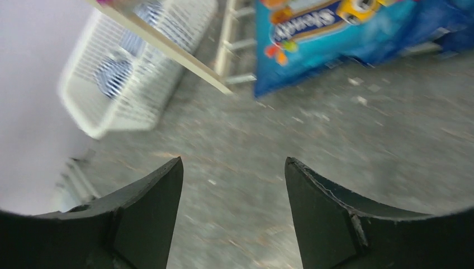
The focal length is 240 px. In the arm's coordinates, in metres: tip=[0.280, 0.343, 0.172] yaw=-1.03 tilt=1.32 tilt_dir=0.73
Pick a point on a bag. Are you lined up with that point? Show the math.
Bag: pixel (316, 33)
Going straight down, the gripper lands at: (315, 192)
Error right in the picture ~ 0.042 m
Error up in the picture ~ 0.150 m
Picture right, in the arm's axes = (cos(yaw), sin(yaw)) = (cos(-1.03), sin(-1.03)) = (0.515, -0.857)
Picture up, in the arm's axes = (-sin(yaw), cos(yaw)) = (0.857, 0.515)
Move = error right * picture right + error up * picture up = 0.042 * (0.515, -0.857) + 0.150 * (0.857, 0.515) = (0.150, 0.041) m
Goal = tip + move = (0.280, 0.343) + (0.150, 0.041) = (0.430, 0.384) m
Distance to move = sqrt(0.150**2 + 0.041**2) = 0.156 m
Lined up (within 0.02 m)? 0.156 >= 0.02, so no
